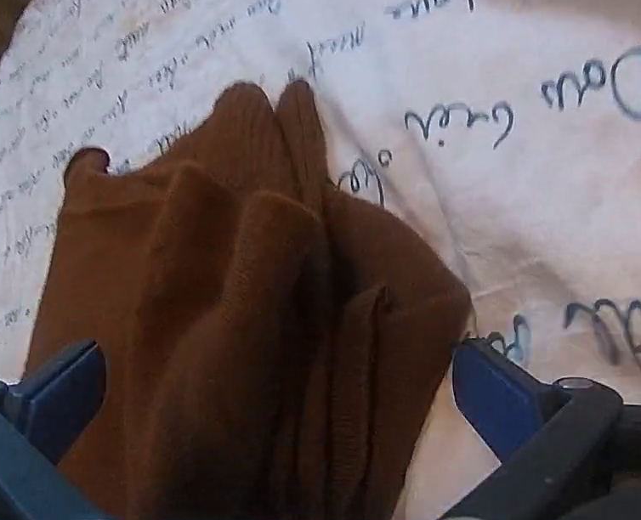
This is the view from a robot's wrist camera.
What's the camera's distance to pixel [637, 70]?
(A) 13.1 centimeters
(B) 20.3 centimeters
A
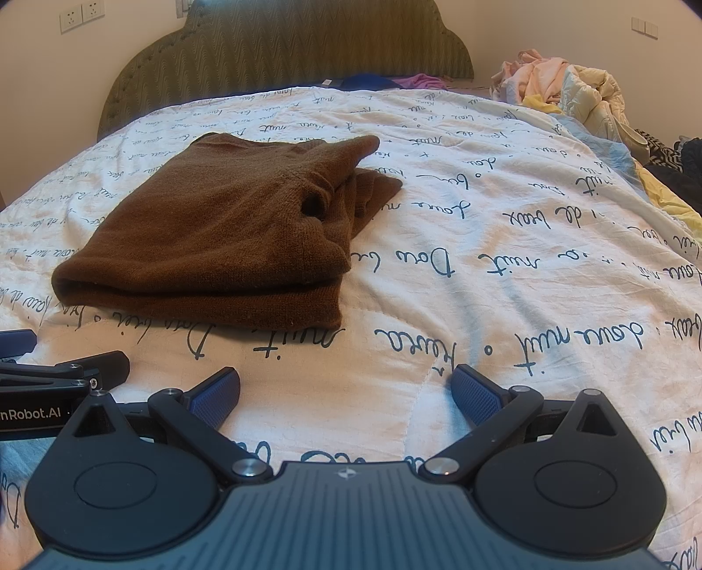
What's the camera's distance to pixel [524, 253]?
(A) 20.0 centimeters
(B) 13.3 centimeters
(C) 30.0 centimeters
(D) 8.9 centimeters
A
